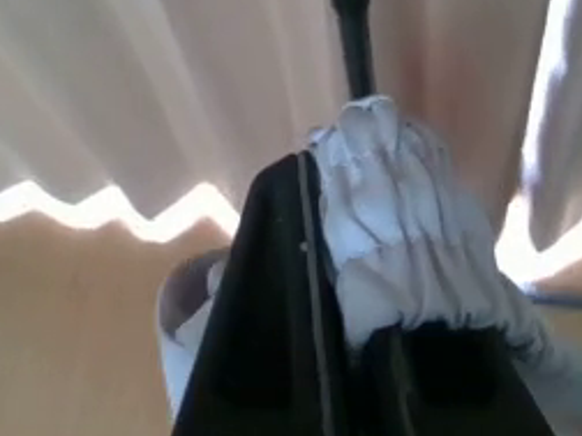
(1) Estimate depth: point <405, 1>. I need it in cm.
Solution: From the viewpoint of this photo, point <405, 1> is 79.3 centimeters away.
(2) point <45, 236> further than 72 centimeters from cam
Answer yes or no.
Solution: Yes
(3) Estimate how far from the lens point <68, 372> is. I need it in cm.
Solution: The z-distance from the camera to point <68, 372> is 127.1 centimeters.
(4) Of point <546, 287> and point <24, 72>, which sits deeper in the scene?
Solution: Comparing point <546, 287> with point <24, 72>, the object at greater depth is point <546, 287>.
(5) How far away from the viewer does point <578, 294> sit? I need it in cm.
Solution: Point <578, 294> is at a depth of 114.7 centimeters.
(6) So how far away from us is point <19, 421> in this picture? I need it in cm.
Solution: Point <19, 421> is at a depth of 125.5 centimeters.
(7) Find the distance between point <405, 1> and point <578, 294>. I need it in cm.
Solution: Measured point to point, point <405, 1> and point <578, 294> are 58.1 centimeters apart.
